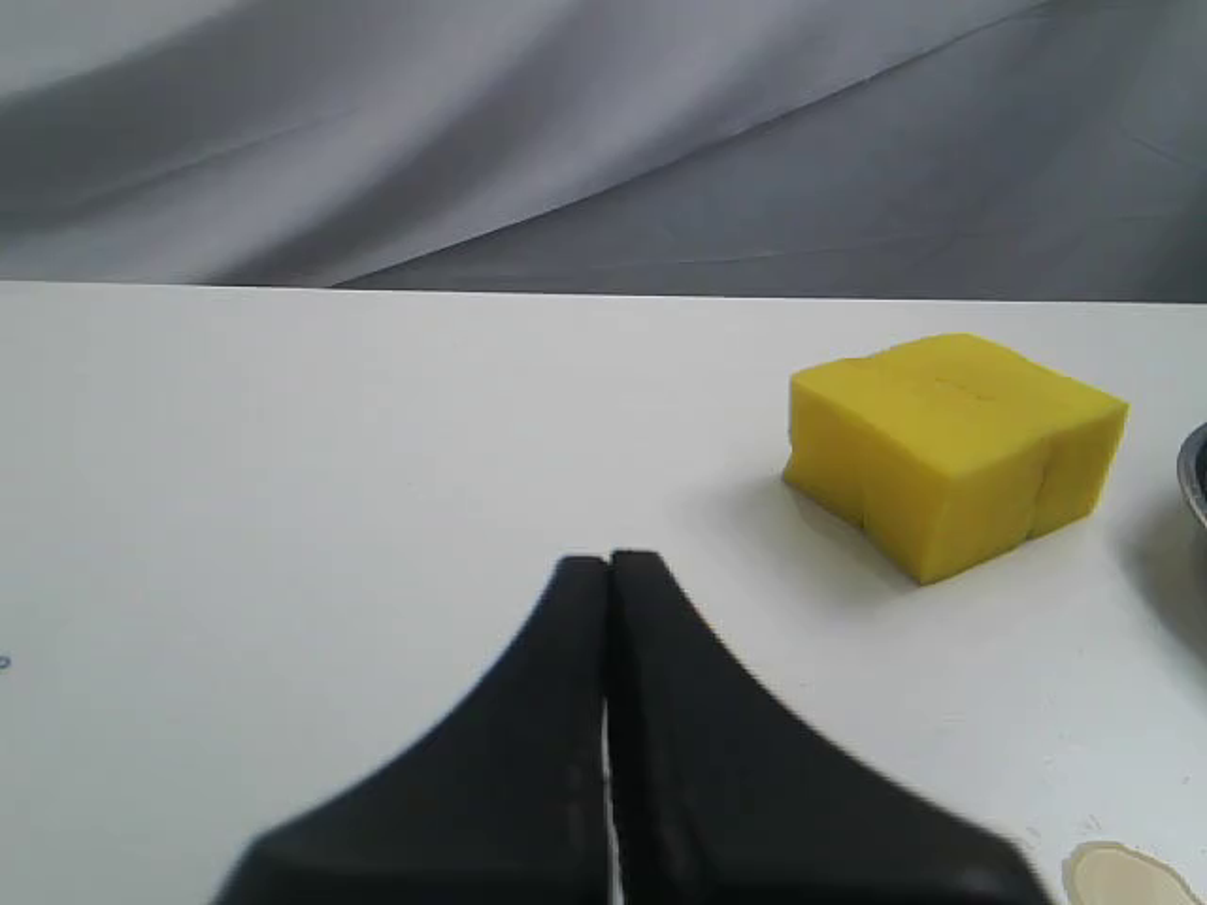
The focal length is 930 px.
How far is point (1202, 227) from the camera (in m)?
1.300
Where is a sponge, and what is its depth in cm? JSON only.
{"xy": [951, 449], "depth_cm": 39.3}
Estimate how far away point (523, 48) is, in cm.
108.2
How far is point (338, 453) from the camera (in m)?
0.494
